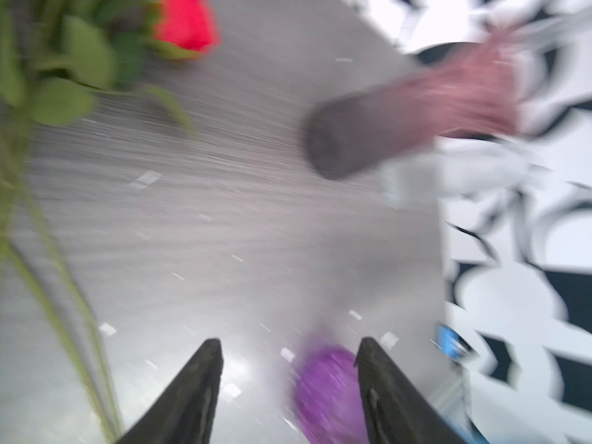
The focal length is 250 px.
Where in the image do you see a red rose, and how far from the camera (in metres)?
(186, 25), 0.200 metres

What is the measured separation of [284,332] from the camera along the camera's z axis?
30.6 cm

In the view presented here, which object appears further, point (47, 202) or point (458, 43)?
point (458, 43)

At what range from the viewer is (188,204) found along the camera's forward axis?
0.771 ft

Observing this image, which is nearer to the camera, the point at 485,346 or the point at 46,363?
the point at 46,363

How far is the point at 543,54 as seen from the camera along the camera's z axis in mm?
572

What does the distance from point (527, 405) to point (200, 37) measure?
0.895 metres

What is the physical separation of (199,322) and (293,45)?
0.346 m

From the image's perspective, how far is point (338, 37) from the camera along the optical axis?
0.405 metres

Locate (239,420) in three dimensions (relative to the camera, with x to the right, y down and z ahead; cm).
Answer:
(-5.9, 19.3, 26.2)

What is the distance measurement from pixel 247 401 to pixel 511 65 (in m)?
0.379

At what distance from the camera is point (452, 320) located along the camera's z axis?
0.706 meters

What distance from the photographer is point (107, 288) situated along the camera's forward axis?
191 millimetres

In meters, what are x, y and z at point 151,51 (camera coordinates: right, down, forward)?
(-0.134, -0.148, 0.218)

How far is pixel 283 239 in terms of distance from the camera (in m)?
0.310

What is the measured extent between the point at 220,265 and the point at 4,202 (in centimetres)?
16.1

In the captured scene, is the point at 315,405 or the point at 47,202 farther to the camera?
the point at 315,405

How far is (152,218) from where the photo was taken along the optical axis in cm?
21.4
